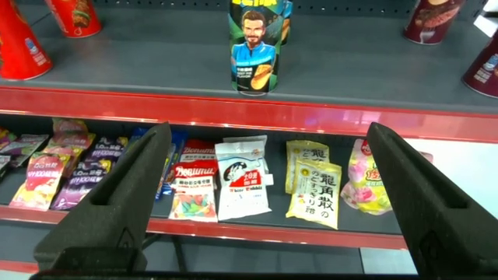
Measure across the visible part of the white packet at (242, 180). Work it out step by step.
Actual size ≈ 21.1 cm
Opposite edges: (240, 143), (244, 216)
Size in the image = sqrt((244 - 240)^2 + (216 - 143)^2) = 73 px
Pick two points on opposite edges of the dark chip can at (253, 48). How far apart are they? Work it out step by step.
Actual size ≈ 5.9 cm
Opposite edges: (230, 48), (279, 48)
Size in the image = 279 - 230 = 49 px
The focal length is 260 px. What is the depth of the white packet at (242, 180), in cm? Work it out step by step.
Depth = focal length * actual size / size in the image = 260 * 21.1 / 73 = 75.2 cm
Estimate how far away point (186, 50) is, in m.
0.442
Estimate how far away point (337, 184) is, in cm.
72.5
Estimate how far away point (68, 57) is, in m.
0.424
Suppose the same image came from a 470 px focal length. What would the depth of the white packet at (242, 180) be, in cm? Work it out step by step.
Depth = focal length * actual size / size in the image = 470 * 21.1 / 73 = 135.8 cm
